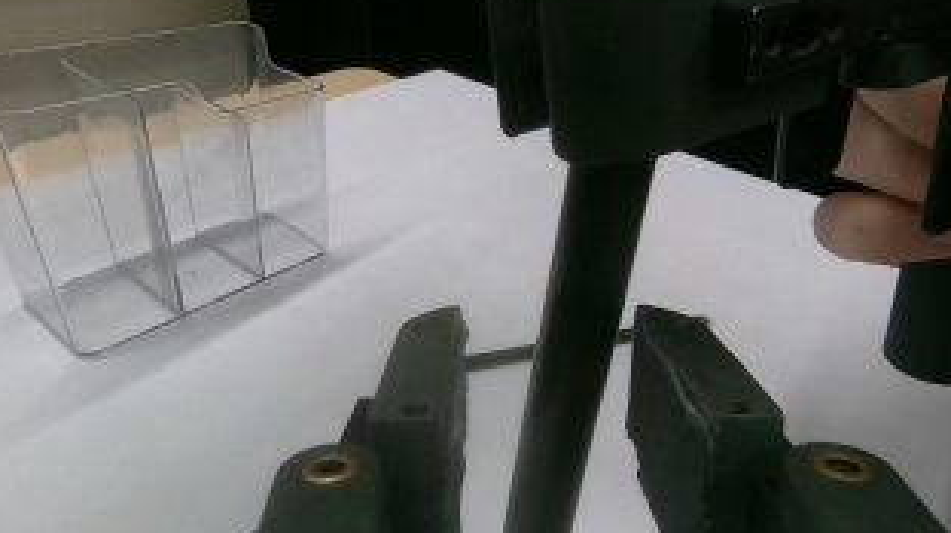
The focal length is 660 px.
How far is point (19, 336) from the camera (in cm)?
26.7
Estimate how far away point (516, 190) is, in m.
0.424
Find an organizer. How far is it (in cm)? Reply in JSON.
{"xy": [141, 138], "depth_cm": 23.3}
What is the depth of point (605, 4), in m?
0.070
